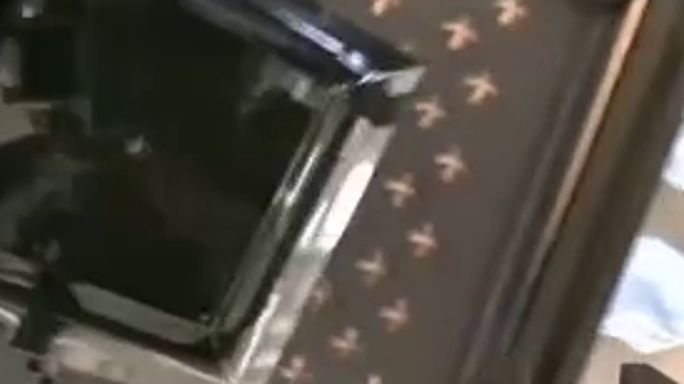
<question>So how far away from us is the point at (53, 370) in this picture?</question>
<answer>Close to 15.0 centimeters.</answer>
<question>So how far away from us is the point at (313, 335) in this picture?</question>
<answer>Close to 15.9 centimeters.</answer>
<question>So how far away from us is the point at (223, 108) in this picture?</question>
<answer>Close to 14.9 centimeters.</answer>
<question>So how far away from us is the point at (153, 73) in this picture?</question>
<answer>Close to 14.6 centimeters.</answer>
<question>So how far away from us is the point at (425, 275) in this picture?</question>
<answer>Close to 16.2 centimeters.</answer>
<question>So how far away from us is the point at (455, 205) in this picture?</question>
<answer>Close to 16.1 centimeters.</answer>
